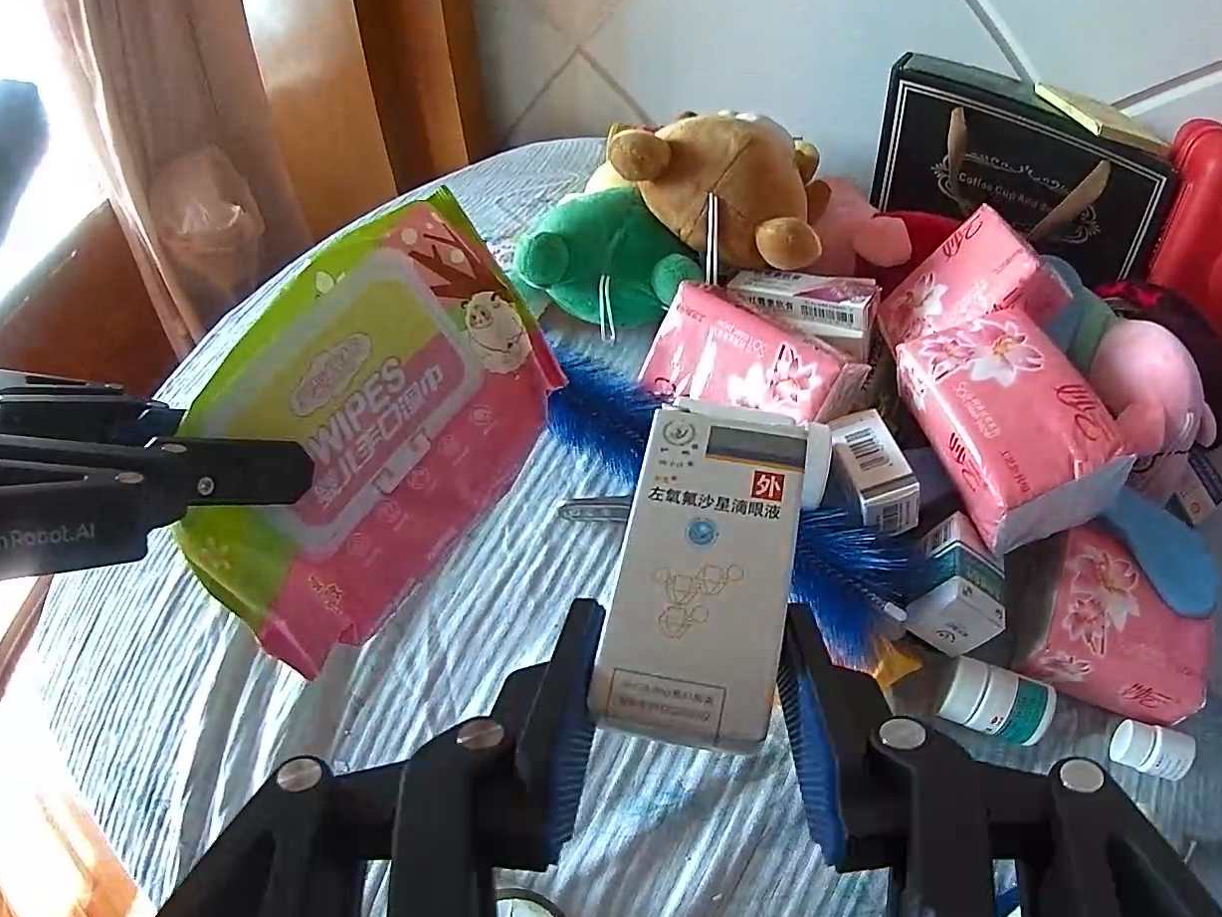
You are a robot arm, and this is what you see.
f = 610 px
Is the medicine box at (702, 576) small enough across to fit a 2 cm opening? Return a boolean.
false
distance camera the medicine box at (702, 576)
around 0.105 m
